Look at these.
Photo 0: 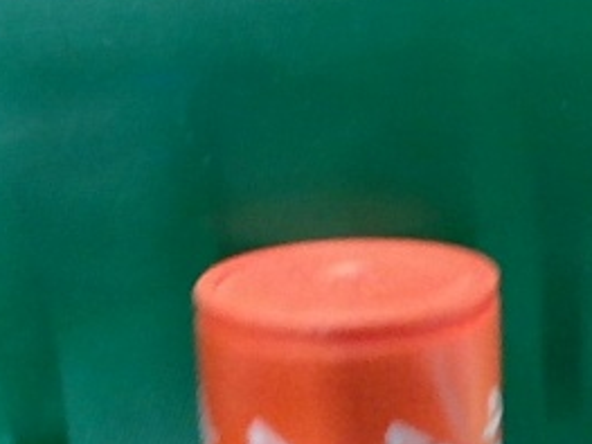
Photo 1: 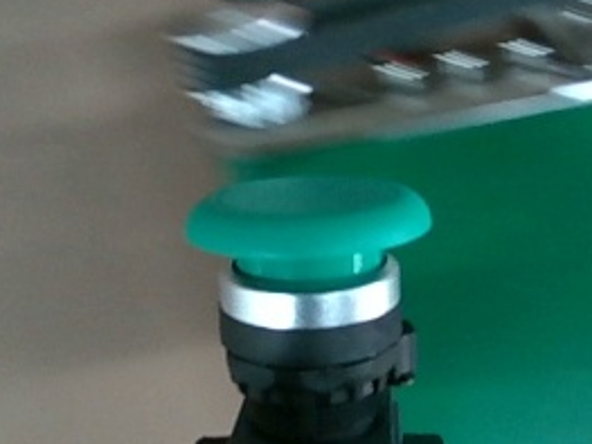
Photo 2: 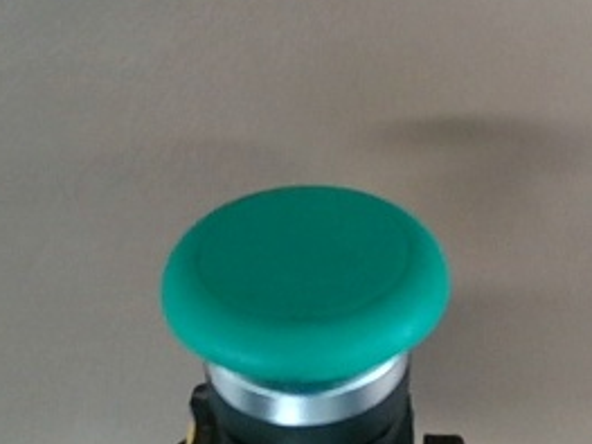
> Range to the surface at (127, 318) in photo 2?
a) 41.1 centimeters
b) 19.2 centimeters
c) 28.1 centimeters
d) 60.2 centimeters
b)
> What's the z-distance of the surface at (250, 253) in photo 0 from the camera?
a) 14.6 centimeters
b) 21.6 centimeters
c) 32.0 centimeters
a)
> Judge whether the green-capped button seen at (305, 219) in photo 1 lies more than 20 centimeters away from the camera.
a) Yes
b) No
b)
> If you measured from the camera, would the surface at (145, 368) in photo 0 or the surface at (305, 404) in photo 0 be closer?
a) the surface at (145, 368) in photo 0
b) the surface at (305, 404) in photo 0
b)
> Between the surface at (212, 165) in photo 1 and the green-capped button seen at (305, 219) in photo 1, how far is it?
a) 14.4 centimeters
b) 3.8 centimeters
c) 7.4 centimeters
a)
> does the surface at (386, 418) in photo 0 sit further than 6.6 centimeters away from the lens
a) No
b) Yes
b)
